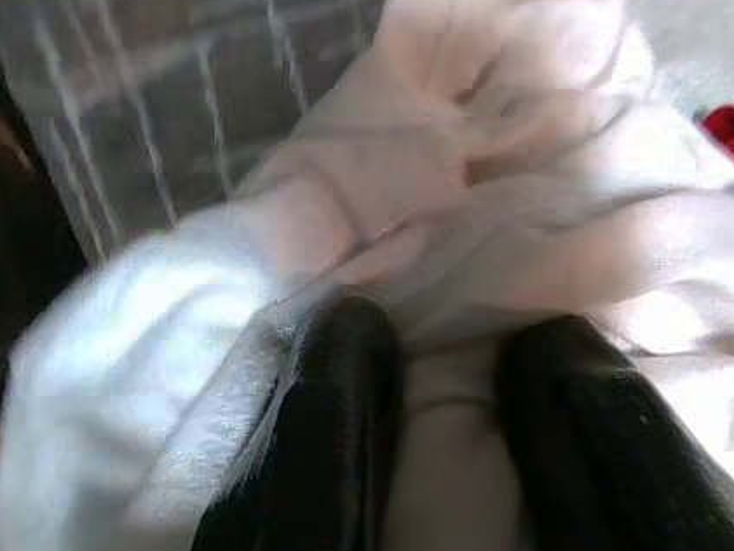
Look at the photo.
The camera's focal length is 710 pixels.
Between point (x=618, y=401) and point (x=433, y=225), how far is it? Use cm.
5
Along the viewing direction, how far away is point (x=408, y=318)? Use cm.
10
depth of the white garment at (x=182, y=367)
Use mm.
100
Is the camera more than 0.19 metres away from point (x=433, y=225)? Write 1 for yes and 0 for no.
0
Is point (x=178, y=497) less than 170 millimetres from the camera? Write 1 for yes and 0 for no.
1
